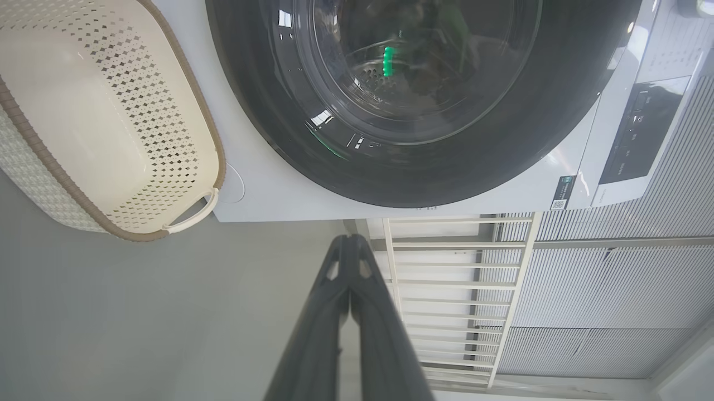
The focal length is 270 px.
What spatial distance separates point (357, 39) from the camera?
1.219ft

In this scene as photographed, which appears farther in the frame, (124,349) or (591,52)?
(124,349)

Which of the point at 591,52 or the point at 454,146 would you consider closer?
the point at 591,52

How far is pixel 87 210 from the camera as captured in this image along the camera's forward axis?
0.841 ft

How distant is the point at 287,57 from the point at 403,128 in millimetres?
185

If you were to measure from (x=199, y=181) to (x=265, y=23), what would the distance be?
0.262 metres

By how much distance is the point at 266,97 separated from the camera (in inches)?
13.92

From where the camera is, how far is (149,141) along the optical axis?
43.0 cm

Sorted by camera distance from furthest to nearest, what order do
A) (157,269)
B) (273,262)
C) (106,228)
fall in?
(273,262), (157,269), (106,228)

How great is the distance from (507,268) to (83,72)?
6.174ft

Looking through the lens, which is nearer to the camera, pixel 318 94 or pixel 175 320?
pixel 318 94

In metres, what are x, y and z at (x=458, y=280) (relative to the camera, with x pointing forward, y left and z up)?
(1.760, -0.659, -0.545)

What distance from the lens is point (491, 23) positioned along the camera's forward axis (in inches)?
12.56

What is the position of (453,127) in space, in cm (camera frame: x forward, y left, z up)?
(37.3, -13.3, 9.5)

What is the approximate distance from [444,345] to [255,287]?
6.917 ft

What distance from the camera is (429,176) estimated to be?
0.388m

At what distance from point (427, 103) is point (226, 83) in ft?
0.956

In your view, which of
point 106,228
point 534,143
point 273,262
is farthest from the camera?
point 273,262

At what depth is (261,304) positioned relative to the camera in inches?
29.30

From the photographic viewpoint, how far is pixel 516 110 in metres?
0.334

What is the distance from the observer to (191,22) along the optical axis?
13.65 inches

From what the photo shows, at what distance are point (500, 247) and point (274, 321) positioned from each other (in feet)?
4.253

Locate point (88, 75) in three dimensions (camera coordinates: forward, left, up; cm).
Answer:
(36.3, 37.8, 17.2)
